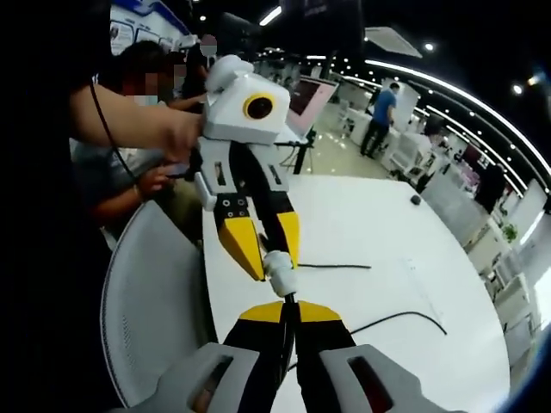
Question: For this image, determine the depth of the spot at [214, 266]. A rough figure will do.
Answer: around 0.37 m

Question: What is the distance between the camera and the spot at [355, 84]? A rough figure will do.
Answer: around 4.24 m

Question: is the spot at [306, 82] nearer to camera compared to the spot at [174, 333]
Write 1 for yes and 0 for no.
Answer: 0

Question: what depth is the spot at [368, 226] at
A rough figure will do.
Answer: around 0.58 m

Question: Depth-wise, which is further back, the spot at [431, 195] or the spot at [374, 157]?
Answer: the spot at [374, 157]

